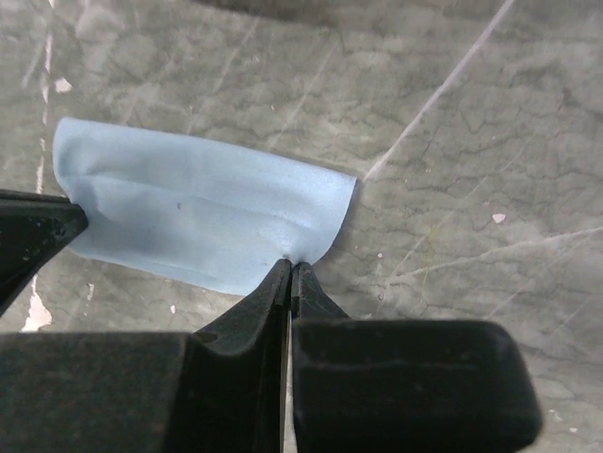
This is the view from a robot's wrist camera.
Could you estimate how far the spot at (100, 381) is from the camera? Approx. 1.3in.
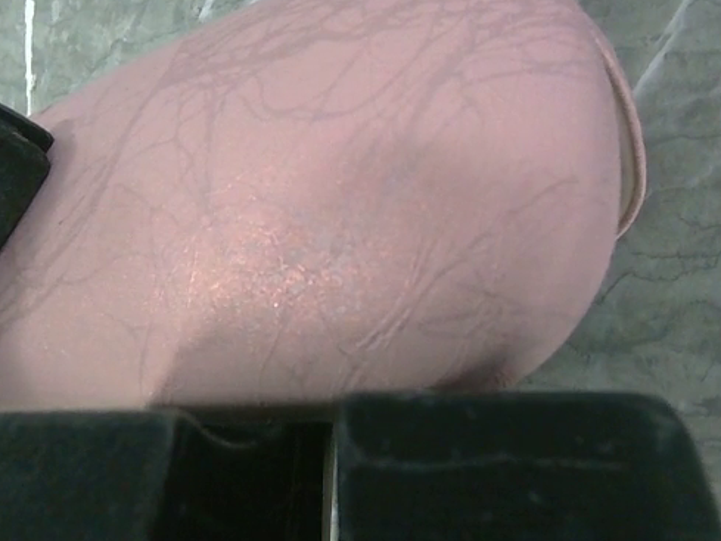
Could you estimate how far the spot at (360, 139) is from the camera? Approx. 2.4in.
